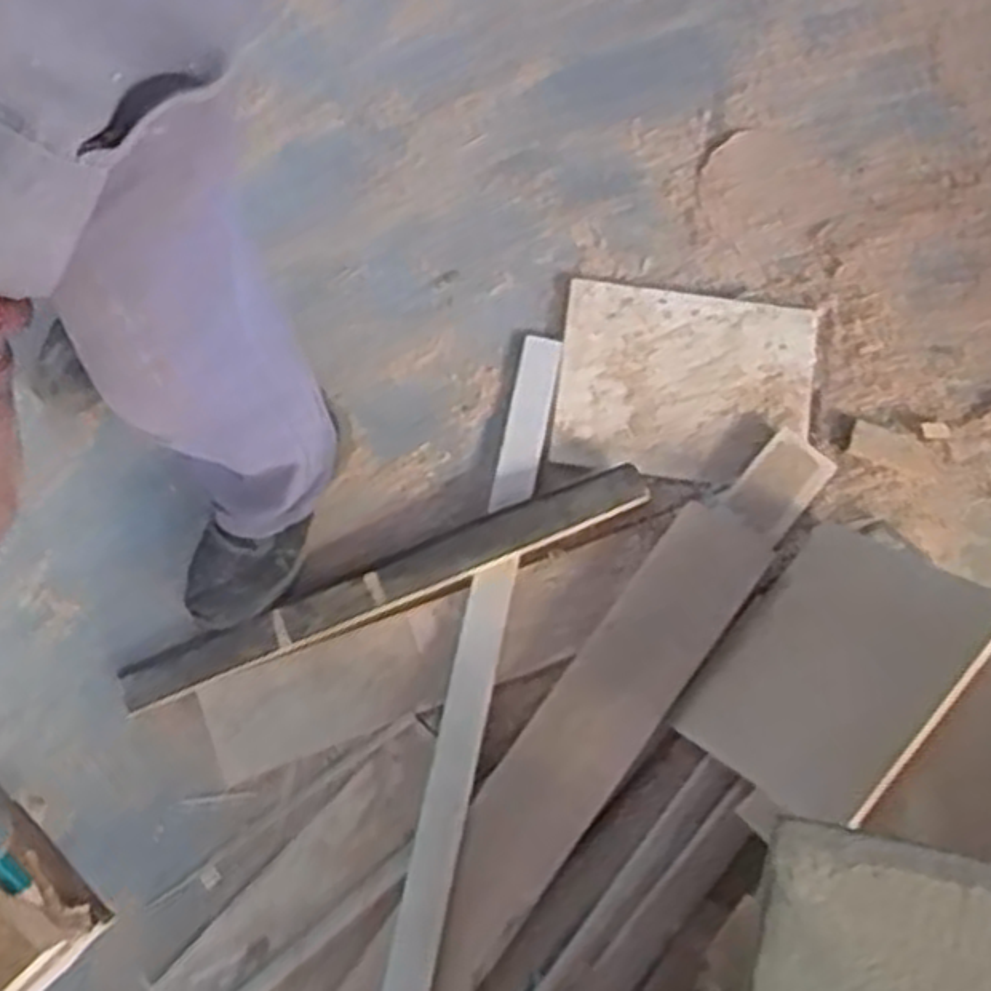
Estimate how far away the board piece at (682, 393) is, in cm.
129.2
